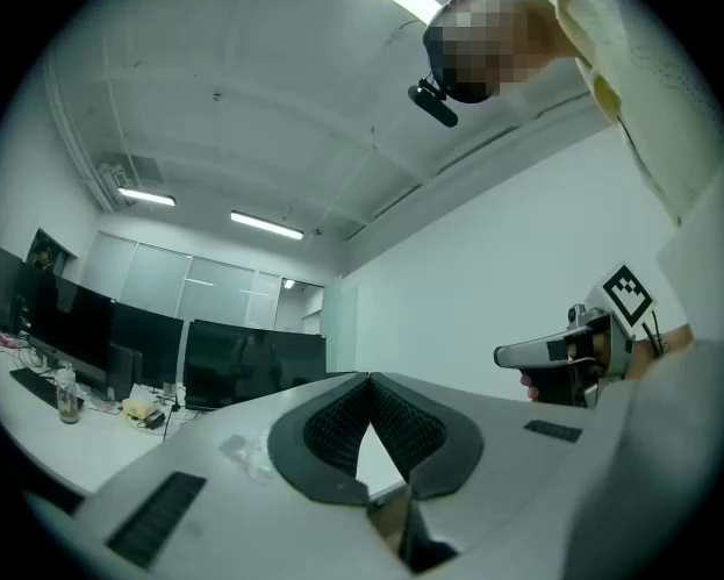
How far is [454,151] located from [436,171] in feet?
1.219

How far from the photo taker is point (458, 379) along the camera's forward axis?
1317mm

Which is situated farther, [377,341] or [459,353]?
[377,341]

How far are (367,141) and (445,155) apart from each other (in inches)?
43.59

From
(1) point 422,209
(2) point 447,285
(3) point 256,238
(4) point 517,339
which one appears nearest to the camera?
(4) point 517,339

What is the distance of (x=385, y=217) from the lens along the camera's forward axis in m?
3.082

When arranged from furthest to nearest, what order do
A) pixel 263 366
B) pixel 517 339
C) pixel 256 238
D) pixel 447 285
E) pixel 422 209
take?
pixel 256 238 > pixel 422 209 > pixel 447 285 > pixel 517 339 > pixel 263 366

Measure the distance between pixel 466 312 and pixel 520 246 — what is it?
706mm

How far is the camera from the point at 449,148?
70.36 inches

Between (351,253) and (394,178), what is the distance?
191.3 cm

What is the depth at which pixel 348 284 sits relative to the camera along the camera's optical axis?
332.7cm

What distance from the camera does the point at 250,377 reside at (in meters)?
0.627

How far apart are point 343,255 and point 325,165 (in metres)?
2.126

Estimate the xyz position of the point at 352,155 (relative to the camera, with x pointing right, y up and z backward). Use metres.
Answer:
(-0.135, 1.879, -2.081)

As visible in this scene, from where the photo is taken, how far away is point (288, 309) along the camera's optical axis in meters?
3.625

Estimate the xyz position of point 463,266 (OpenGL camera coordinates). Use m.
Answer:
(0.952, 0.218, -1.509)

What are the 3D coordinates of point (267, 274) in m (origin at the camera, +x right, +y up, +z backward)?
(-1.768, 0.281, -3.068)

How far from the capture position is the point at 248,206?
2.906 meters

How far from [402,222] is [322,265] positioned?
194.3 cm

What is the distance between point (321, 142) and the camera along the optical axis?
189.2cm

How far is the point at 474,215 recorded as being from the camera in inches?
57.73

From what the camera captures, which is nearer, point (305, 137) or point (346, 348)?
point (305, 137)
